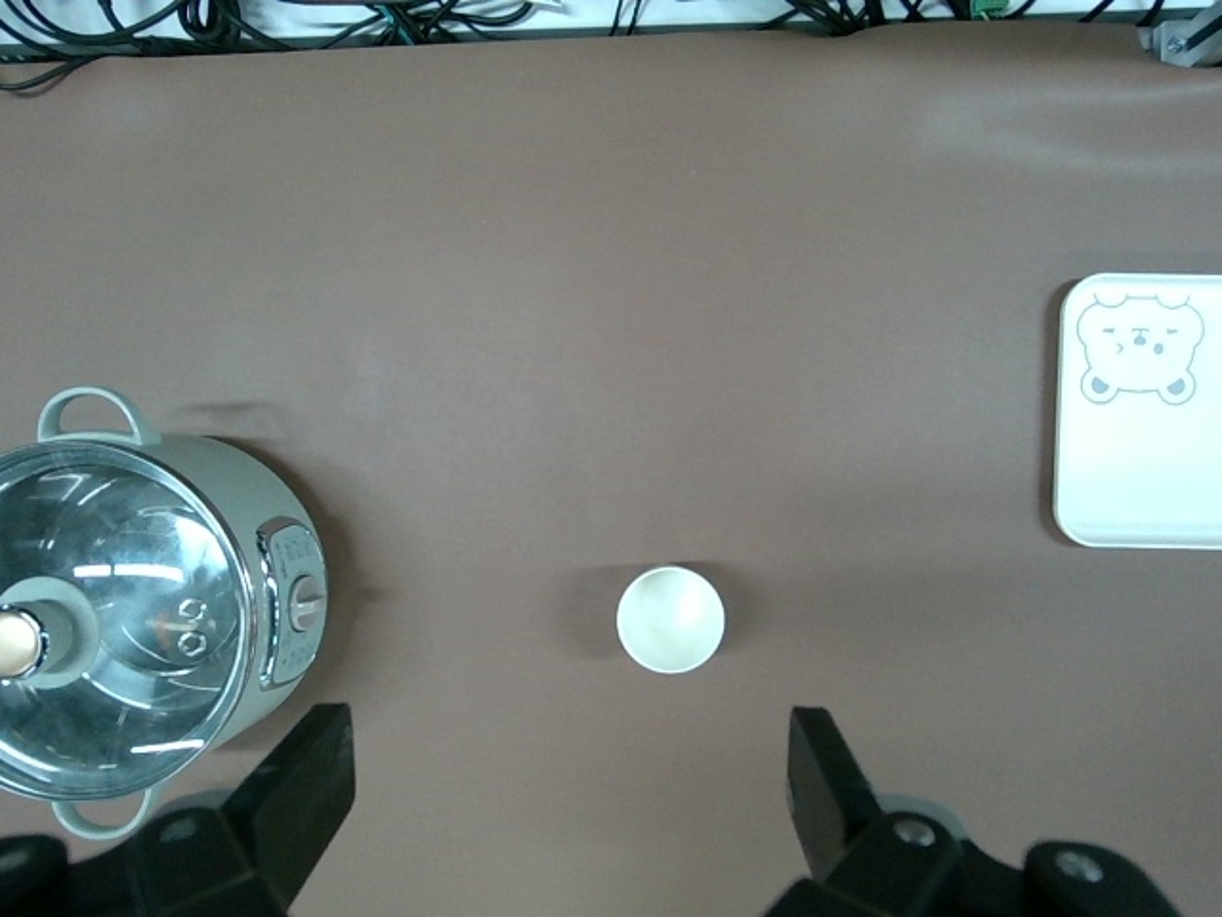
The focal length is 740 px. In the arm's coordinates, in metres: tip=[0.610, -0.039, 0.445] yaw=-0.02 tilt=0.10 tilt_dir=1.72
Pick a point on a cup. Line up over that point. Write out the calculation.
Cup: pixel (673, 612)
Spot straight below the gripper: (615, 545)
Gap right in the picture ≈ 0.043 m
Gap up in the picture ≈ -0.043 m
Picture right, in the arm's axes = (cos(yaw), sin(yaw)) = (cos(-0.02), sin(-0.02)) = (1.000, -0.020)
Picture up, in the arm's axes = (-sin(yaw), cos(yaw)) = (0.020, 1.000)
Move = gap right · picture right + gap up · picture up = 0.043 · (1.000, -0.020) + (-0.043) · (0.020, 1.000) = (0.042, -0.044) m
New position = tip + move = (0.610, -0.039) + (0.042, -0.044) = (0.652, -0.083) m
Length of the move = √(0.042² + (-0.044)²) = 0.061 m
Already lined up (within 0.02 m)? 0.061 ≥ 0.02, so no
